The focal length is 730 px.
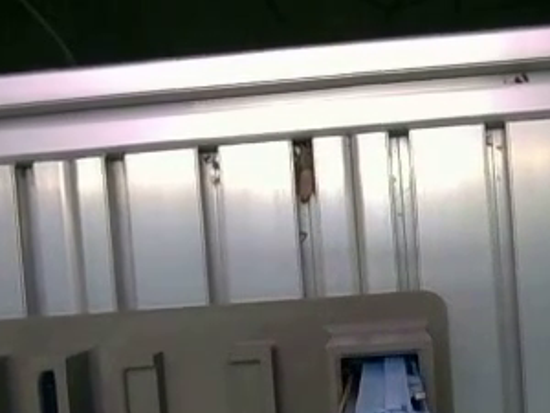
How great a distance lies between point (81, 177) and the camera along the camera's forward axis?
32.0cm

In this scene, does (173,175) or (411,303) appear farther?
(173,175)

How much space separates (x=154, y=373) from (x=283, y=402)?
53 millimetres

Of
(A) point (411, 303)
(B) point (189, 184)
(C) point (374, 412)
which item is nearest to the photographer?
(C) point (374, 412)

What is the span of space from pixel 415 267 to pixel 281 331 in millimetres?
62

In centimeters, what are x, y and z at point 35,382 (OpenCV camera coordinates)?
(-9.1, 6.8, 28.4)

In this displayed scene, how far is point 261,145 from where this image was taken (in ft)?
1.02

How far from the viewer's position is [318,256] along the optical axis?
0.30 metres

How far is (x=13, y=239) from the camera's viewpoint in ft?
1.06

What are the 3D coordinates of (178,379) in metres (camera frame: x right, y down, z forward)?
(-0.039, 0.071, 0.301)

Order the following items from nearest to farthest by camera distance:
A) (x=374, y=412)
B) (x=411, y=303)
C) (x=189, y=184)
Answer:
(x=374, y=412), (x=411, y=303), (x=189, y=184)

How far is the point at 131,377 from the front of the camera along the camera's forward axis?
296mm

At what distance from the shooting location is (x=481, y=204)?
296 mm

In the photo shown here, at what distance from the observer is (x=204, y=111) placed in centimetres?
31.4

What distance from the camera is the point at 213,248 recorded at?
1.028 feet

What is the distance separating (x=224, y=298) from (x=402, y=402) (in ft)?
0.45

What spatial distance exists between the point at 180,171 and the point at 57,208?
0.06m

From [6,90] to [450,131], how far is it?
18.8cm

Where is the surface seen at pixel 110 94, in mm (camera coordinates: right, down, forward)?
(-68, -46, 318)

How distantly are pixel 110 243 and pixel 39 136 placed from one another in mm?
54

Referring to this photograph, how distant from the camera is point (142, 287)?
0.31 meters

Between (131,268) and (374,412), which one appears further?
(131,268)

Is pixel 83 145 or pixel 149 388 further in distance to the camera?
pixel 83 145
